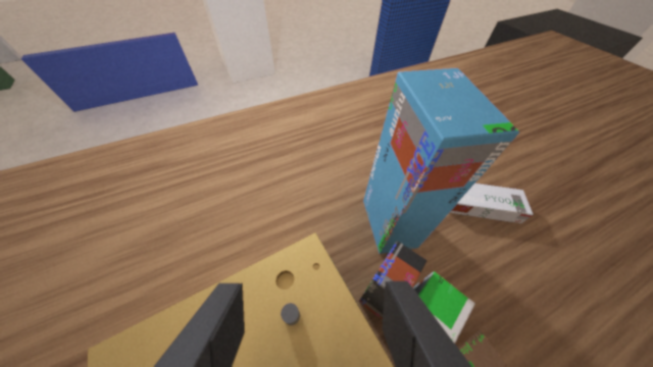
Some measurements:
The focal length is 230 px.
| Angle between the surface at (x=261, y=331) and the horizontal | 0 degrees |
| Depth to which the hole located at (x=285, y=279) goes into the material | 0.7 centimeters |
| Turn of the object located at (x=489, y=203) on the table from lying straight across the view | 10 degrees |
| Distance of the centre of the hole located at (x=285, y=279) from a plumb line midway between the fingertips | 3.6 centimeters |
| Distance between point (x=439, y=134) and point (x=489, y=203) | 16.9 centimeters |
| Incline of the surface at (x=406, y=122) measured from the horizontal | 90 degrees |
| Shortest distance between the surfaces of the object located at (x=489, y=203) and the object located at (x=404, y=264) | 9.6 centimeters |
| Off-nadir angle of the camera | 37 degrees |
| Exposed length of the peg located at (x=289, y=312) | 1.3 centimeters |
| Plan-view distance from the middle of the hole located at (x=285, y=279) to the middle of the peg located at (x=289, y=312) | 2.3 centimeters |
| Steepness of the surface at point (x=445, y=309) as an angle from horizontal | 0 degrees |
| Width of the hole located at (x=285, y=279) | 1.3 centimeters |
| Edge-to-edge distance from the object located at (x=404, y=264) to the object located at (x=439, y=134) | 1.5 centimeters |
